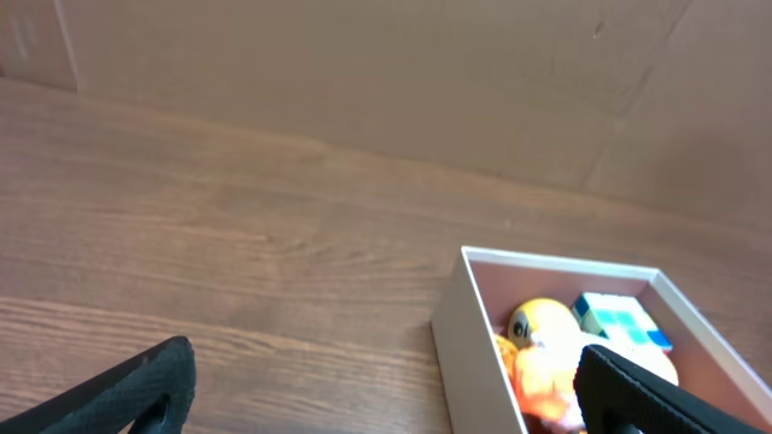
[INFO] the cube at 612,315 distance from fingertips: 0.318 m
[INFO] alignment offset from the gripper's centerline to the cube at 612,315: 0.196 m right; 0.153 m down
